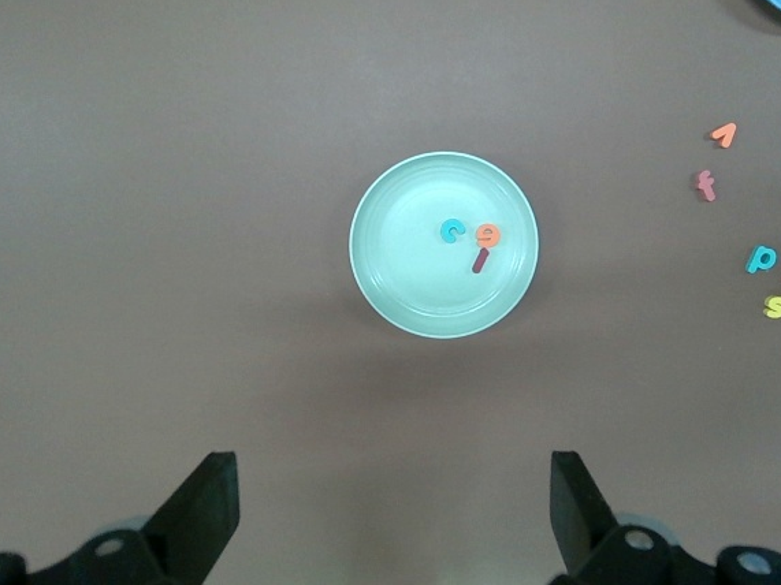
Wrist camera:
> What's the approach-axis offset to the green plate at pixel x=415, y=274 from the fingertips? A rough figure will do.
About 16 in
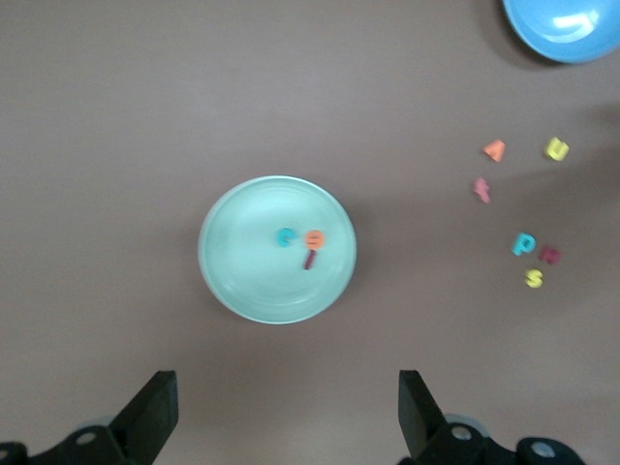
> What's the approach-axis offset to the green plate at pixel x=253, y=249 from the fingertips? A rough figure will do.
About 13 in
